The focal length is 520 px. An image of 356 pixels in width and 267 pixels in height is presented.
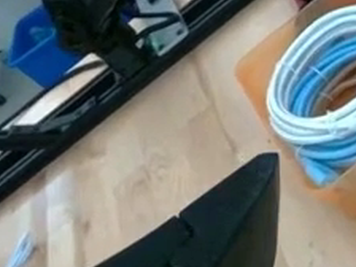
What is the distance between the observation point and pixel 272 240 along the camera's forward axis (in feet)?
0.32

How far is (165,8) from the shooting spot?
0.74 m

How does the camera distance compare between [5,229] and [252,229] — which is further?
[5,229]

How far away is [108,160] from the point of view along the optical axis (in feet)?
2.16

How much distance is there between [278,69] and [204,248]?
374 mm

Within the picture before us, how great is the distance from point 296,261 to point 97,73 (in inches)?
18.97

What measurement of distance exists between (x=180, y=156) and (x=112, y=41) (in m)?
0.18

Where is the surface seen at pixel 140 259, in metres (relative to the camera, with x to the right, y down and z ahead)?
(-0.004, 0.015, 0.067)

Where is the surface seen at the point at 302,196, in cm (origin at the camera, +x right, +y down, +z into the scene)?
(10.5, 5.4, 43.0)

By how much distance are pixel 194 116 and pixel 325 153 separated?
244 millimetres

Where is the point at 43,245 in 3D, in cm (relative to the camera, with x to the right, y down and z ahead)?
(-14.1, 12.2, 63.8)

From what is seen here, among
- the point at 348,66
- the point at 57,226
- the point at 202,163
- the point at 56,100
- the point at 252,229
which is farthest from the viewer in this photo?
the point at 56,100

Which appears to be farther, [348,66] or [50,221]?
[50,221]

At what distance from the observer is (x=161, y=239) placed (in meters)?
0.07

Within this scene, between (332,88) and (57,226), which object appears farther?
(57,226)

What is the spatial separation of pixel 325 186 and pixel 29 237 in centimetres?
42.2

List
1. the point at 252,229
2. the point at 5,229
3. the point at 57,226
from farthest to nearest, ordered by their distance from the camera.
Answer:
1. the point at 5,229
2. the point at 57,226
3. the point at 252,229

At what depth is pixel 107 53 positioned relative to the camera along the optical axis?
670 millimetres

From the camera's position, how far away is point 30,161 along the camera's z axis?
73.9cm

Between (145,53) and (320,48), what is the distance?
11.93 inches

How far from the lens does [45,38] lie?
2.73 meters

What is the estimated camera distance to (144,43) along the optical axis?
0.69 meters

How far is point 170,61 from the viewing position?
0.69 metres
